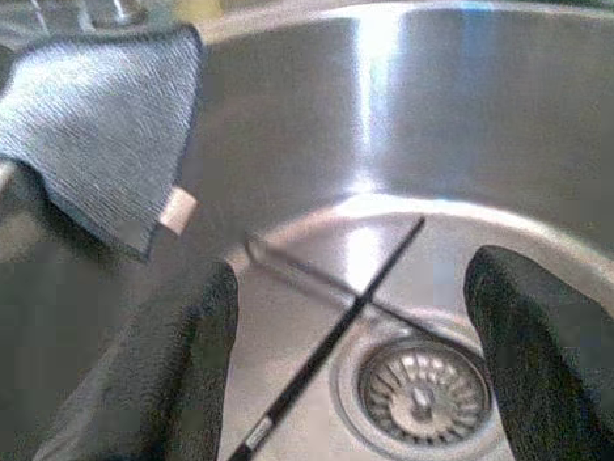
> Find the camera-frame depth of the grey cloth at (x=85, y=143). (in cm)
Around 25.7 centimetres.
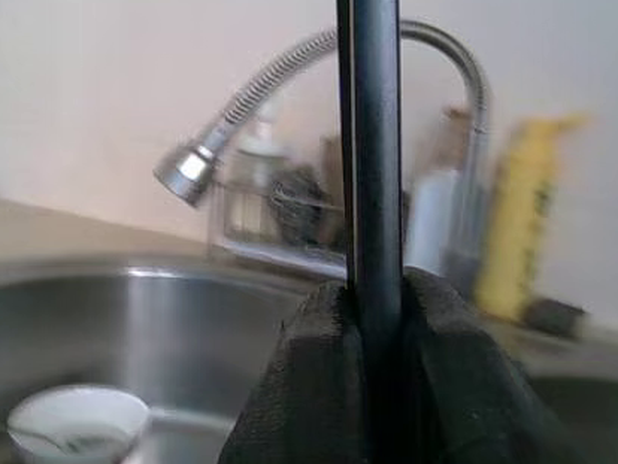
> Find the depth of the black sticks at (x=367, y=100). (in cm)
Around 8.2 centimetres.
